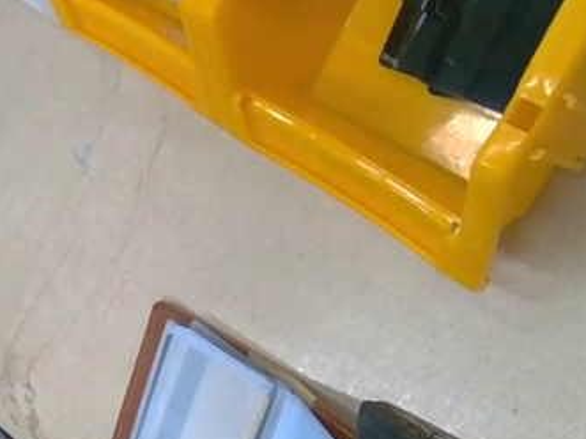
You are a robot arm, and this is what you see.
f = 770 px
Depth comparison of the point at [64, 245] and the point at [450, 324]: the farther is the point at [64, 245].
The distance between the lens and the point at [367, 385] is 319 mm.
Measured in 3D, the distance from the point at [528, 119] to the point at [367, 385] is 140 mm.
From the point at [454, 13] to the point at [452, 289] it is 99 mm.
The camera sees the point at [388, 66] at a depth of 310 mm.
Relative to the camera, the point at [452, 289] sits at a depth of 302 mm.
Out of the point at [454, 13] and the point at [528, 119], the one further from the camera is the point at [454, 13].
